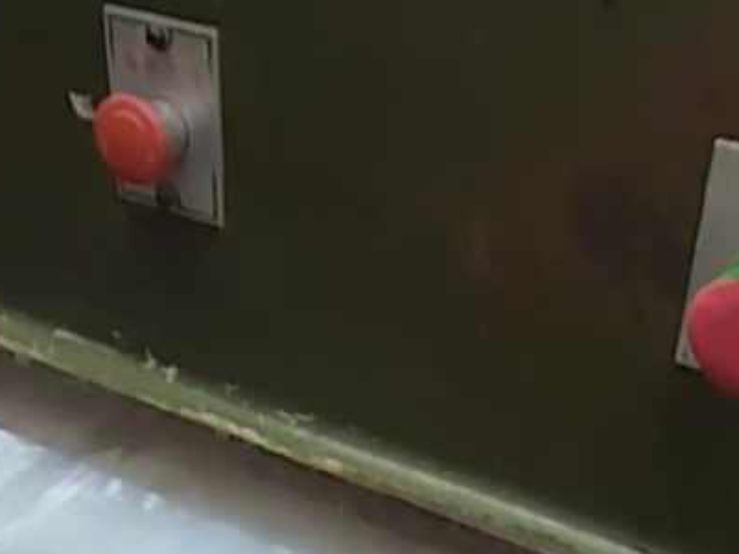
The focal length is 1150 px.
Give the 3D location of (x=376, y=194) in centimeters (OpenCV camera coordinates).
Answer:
(0.5, -5.5, 76.2)

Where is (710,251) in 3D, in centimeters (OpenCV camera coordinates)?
(12.4, -0.9, 41.4)

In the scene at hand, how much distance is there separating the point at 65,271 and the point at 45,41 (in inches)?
7.61

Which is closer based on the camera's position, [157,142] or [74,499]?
[157,142]

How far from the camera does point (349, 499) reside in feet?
1.724

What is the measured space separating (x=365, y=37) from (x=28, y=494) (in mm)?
288

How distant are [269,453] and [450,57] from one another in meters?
0.217

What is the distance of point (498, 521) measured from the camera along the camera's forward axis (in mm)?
483

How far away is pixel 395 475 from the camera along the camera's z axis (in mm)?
511

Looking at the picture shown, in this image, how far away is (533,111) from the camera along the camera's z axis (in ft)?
2.315

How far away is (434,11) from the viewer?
0.497m

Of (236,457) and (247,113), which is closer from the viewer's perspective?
(236,457)

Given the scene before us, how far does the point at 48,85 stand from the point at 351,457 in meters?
0.214

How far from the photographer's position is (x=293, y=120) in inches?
25.35

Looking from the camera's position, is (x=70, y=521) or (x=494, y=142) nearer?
(x=70, y=521)

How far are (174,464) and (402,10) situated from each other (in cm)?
25.6

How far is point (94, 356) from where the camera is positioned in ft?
1.918

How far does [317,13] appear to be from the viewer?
0.468 meters

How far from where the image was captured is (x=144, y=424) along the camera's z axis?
1.943 feet

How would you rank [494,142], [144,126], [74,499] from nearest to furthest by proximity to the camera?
[144,126]
[74,499]
[494,142]

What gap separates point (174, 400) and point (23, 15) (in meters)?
0.196

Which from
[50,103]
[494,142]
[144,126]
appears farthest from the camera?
[494,142]

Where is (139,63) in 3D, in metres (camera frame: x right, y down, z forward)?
(-0.100, -0.093, 0.509)
